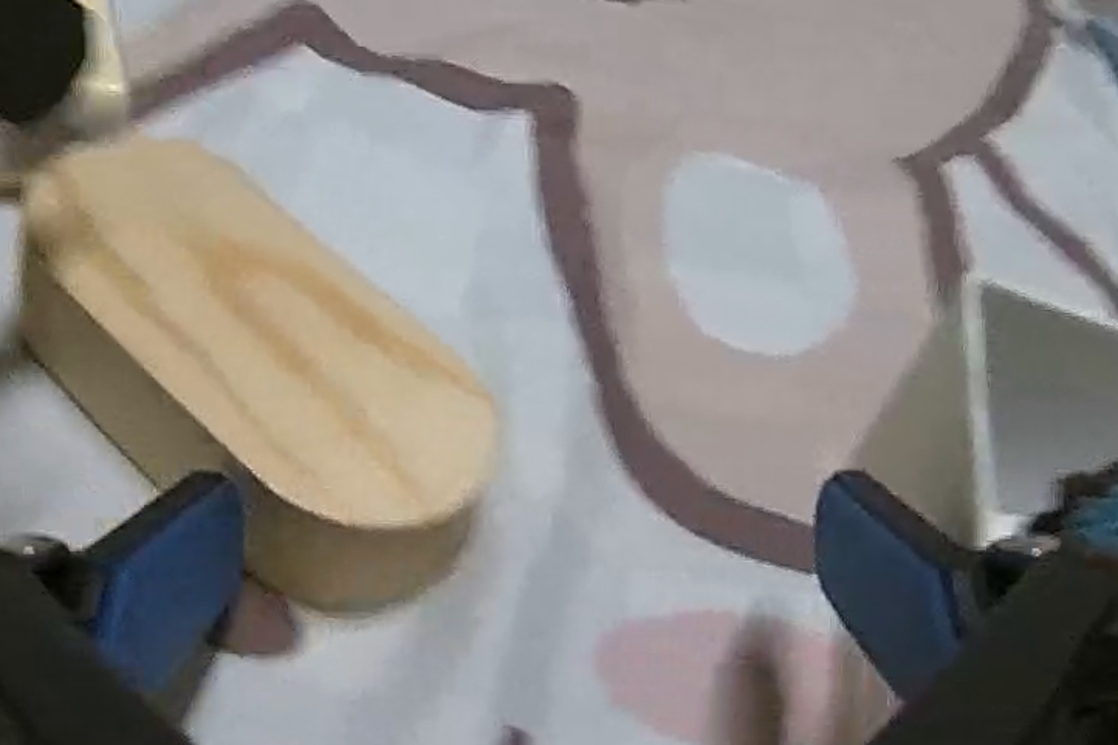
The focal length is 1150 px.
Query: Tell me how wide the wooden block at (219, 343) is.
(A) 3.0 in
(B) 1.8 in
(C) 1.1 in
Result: B
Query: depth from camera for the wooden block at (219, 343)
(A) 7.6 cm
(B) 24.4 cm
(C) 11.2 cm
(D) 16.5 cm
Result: D
